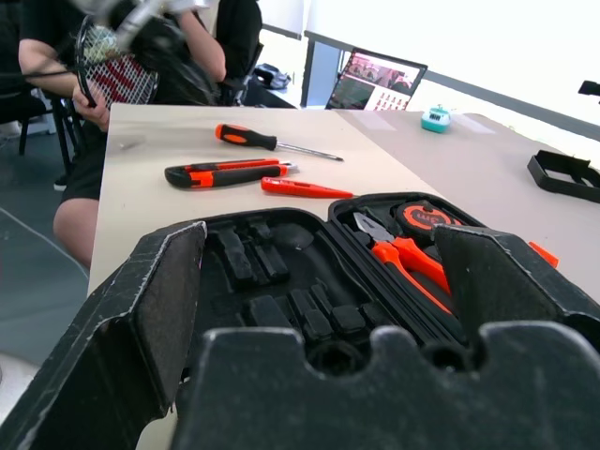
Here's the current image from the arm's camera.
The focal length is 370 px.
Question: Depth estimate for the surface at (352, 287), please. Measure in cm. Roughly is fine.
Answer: Roughly 26cm.

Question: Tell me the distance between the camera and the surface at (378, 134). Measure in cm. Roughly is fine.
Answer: Looks like 63cm.

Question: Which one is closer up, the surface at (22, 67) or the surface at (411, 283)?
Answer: I'd say the surface at (411, 283).

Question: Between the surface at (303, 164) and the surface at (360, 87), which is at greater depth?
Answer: The surface at (360, 87) is the farther one.

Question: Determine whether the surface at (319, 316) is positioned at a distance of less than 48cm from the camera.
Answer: Yes

